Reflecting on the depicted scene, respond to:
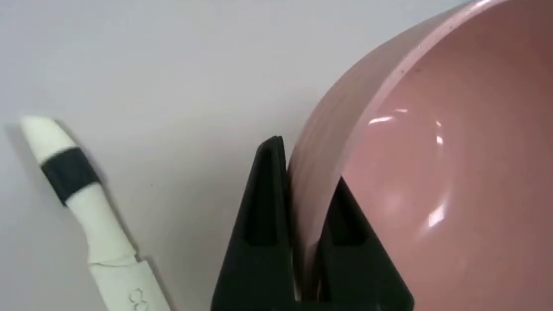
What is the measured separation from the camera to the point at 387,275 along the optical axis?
6.6cm

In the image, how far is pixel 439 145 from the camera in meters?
0.153

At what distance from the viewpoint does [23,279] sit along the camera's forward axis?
0.157m

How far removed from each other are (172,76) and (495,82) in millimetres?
202

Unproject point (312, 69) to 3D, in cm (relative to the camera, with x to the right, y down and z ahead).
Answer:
(3.3, -8.0, 30.7)

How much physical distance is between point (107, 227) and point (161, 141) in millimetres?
68

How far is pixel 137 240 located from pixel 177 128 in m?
0.081

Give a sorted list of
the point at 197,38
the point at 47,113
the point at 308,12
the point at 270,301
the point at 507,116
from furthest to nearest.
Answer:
the point at 308,12, the point at 197,38, the point at 47,113, the point at 507,116, the point at 270,301

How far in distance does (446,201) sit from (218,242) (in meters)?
0.132

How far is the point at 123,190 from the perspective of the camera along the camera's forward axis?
0.637ft

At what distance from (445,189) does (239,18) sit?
22.9 cm

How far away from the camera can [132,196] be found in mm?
195

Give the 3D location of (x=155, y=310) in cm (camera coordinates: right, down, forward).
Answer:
(-6.4, 8.2, 16.6)

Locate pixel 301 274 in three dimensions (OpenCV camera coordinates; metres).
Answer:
(0.006, 0.028, 0.075)

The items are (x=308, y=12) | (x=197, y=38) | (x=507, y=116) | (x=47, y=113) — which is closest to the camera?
(x=507, y=116)

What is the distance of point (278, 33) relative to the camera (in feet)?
1.015

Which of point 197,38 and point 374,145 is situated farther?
point 197,38

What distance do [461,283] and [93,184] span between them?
194 mm

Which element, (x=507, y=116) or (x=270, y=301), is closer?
(x=270, y=301)

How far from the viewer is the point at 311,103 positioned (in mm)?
287

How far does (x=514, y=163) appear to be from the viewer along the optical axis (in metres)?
0.147

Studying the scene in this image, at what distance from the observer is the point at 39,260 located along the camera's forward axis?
0.534 ft

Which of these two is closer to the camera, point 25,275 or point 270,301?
point 270,301
